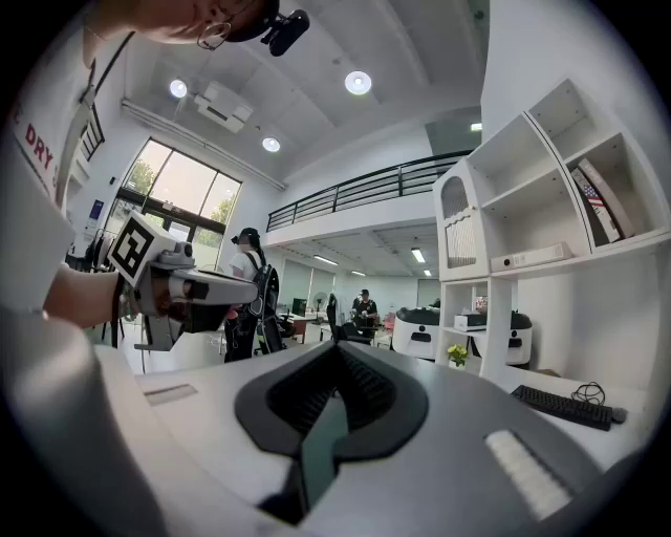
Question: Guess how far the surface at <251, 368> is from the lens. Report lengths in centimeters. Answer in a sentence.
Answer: In this image, the depth of the surface at <251, 368> is roughly 6.3 cm.

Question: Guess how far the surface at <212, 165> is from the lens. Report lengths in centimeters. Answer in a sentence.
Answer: In this image, the depth of the surface at <212, 165> is roughly 362.1 cm.

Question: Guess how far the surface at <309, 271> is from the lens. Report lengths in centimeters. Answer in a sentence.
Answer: In this image, the depth of the surface at <309, 271> is roughly 658.4 cm.

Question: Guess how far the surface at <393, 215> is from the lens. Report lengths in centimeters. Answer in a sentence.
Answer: In this image, the depth of the surface at <393, 215> is roughly 246.8 cm.

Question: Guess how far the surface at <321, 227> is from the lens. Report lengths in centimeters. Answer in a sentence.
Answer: In this image, the depth of the surface at <321, 227> is roughly 351.0 cm.

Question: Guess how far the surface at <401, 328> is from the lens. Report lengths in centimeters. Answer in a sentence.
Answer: In this image, the depth of the surface at <401, 328> is roughly 132.1 cm.

